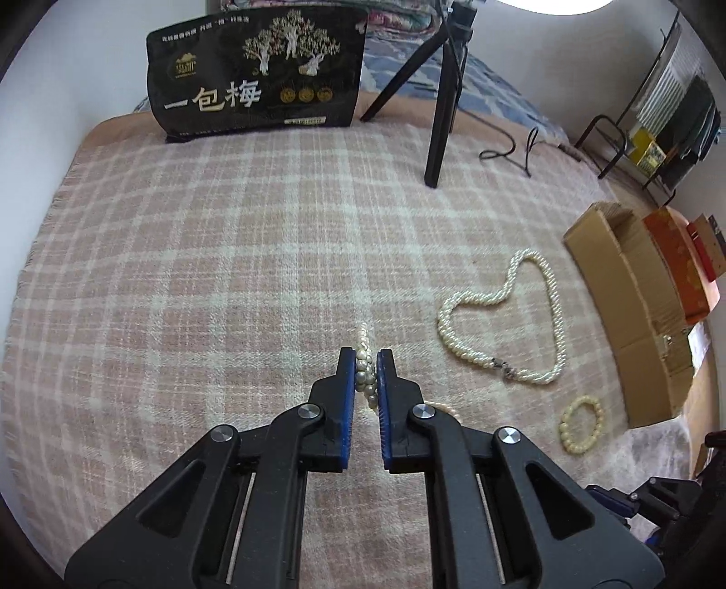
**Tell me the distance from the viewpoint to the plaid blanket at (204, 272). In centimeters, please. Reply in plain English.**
The distance between the lens and the plaid blanket at (204, 272) is 17.8 cm.

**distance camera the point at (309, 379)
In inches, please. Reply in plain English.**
Measured from the camera, the point at (309, 379) is 6.3 in away.

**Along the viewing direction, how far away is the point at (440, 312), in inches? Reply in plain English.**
In camera coordinates, the point at (440, 312) has a depth of 7.6 in.

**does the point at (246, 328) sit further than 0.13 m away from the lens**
Yep.

